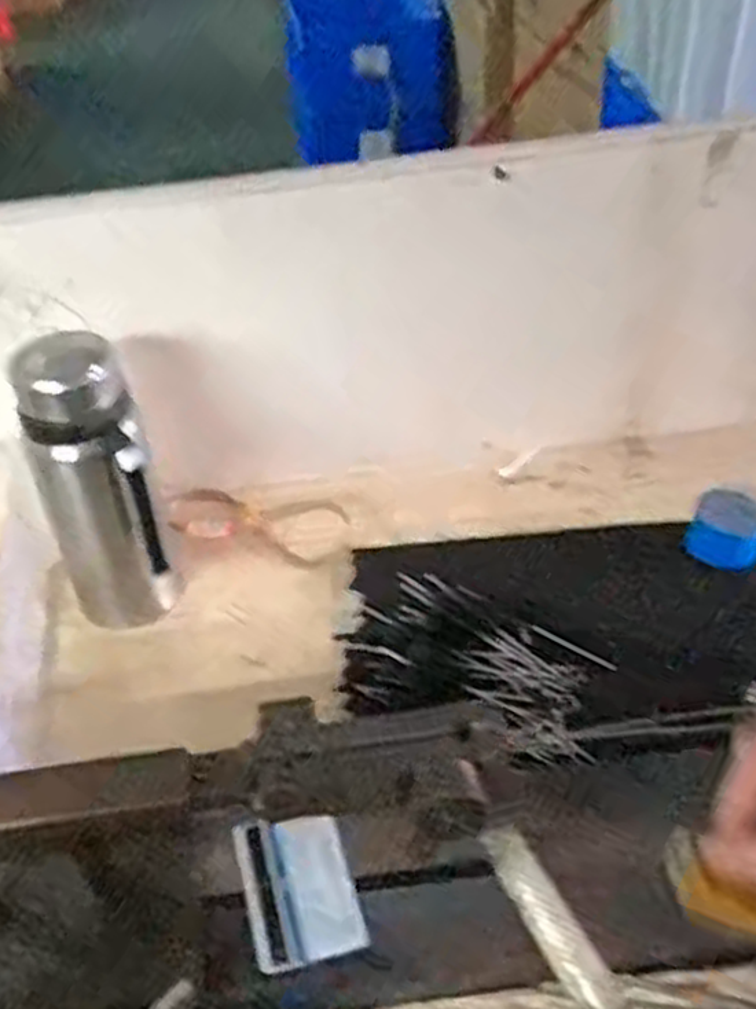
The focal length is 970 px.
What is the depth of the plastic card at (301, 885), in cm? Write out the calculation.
Edges: (285, 819), (315, 963)
Physical size ≈ 7.8 cm
Size in the image = √((315 − 285)² + (963 − 819)²) = 147 px
Depth = focal length × physical size / size in the image = 970 × 7.8 / 147 = 51.5 cm
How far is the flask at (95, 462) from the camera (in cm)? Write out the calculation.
Edges: (53, 332), (134, 628)
Physical size ≈ 21.3 cm
Size in the image = √((134 − 53)² + (628 − 332)²) = 307 px
Depth = focal length × physical size / size in the image = 970 × 21.3 / 307 = 67.3 cm
